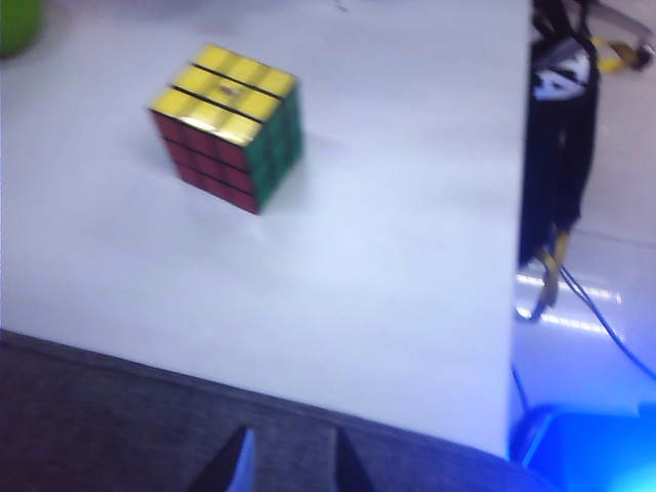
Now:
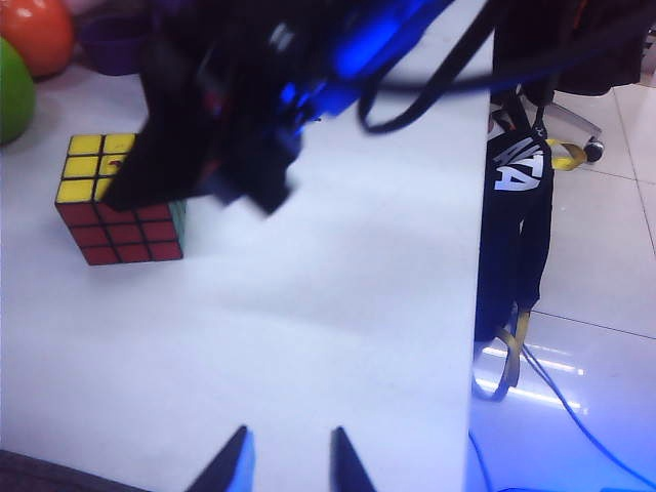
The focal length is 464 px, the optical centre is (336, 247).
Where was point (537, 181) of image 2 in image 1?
[581, 89]
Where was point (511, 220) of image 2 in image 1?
[553, 132]
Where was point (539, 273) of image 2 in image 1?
[580, 189]
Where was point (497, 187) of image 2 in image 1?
[538, 96]
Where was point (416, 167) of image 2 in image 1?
[454, 55]
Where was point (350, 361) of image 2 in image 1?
[388, 256]
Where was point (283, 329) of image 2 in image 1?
[317, 227]
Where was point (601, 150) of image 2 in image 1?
[650, 55]
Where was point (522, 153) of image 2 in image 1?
[565, 56]
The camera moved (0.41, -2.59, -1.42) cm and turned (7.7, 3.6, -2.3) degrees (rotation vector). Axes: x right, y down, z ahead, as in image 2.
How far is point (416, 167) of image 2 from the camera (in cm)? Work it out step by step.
In image 1: (454, 55)
Lens distortion: small
Corrected for the turn = (454, 55) rotated by (-7.7, -3.6, 2.3) degrees = (425, 131)
Disparity in y = 131 - 167 = -36 px
Pixels from centre = 131 - 247 = -116 px
Depth = (focal length * move down - pixels from centre * move ahead) / disparity = (464 * (-2.59) - (-116) * (-1.42)) / (-36) = (-1201.76 - 164.72) / (-36) = -1366.48 / (-36) = 38.0 cm
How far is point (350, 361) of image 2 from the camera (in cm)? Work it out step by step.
In image 1: (388, 256)
Lens distortion: small
Corrected for the turn = (388, 256) rotated by (-7.7, -3.6, 2.3) degrees = (357, 320)
Disparity in y = 320 - 361 = -41 px
Pixels from centre = 320 - 247 = 73 px
Depth = (focal length * move down - pixels from centre * move ahead) / disparity = (464 * (-2.59) - 73 * (-1.42)) / (-41) = (-1201.76 - (-103.66)) / (-41) = -1098.1 / (-41) = 26.8 cm
